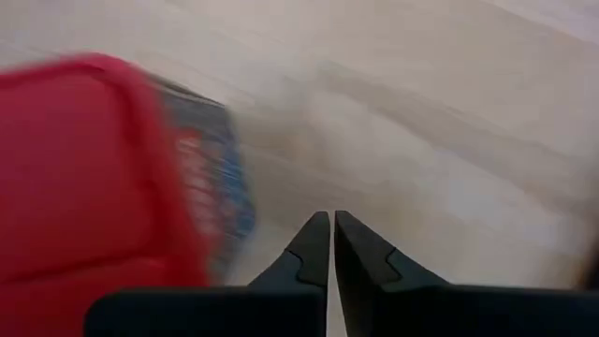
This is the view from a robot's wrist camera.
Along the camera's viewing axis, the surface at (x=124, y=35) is 5.1 in out.
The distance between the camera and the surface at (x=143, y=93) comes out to 2.4 in.
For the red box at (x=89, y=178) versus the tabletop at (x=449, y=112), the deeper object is the tabletop.
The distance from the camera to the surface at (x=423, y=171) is 5.5 in.
